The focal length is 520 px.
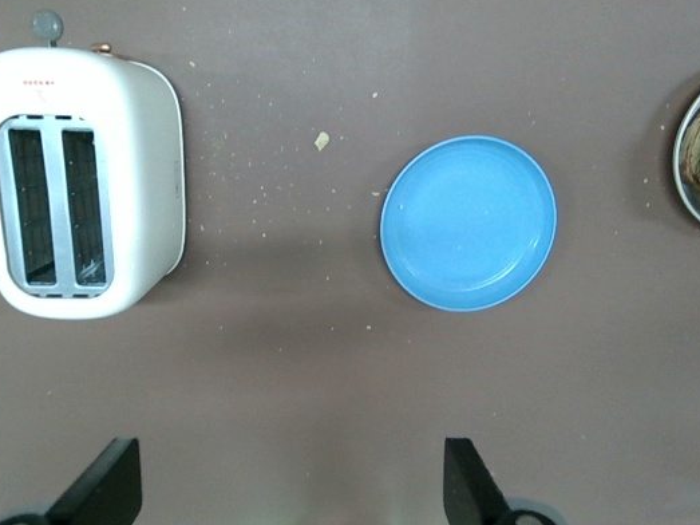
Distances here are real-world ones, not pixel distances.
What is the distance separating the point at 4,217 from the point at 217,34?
0.28 metres

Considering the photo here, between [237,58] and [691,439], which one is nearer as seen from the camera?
[237,58]

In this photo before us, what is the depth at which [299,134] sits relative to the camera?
1.842 ft

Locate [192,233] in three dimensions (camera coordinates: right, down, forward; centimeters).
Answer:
(-18.0, -3.3, 58.0)

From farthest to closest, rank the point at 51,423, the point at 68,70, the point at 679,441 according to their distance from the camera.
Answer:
1. the point at 679,441
2. the point at 51,423
3. the point at 68,70

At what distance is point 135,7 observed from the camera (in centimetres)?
51.4

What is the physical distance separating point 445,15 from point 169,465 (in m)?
0.63

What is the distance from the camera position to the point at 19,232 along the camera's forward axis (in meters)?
0.41

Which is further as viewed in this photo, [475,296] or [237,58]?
[475,296]

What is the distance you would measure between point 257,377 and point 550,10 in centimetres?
52.8

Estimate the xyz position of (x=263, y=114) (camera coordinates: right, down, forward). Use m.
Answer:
(-0.094, -0.160, 0.553)

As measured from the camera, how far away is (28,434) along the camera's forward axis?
629 millimetres

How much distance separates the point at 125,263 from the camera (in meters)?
0.42

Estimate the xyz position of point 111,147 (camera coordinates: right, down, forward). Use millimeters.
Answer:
(-187, -90, 395)

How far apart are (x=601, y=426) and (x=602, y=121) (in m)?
0.39

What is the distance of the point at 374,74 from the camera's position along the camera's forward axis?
552mm

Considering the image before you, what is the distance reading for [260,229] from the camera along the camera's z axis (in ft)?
1.92

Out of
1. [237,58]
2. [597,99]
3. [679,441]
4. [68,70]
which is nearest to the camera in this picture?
[68,70]

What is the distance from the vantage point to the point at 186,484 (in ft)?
2.18

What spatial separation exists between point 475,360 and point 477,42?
370 millimetres

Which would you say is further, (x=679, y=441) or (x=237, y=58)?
(x=679, y=441)

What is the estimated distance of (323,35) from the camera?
53.7cm

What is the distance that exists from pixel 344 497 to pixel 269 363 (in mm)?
216
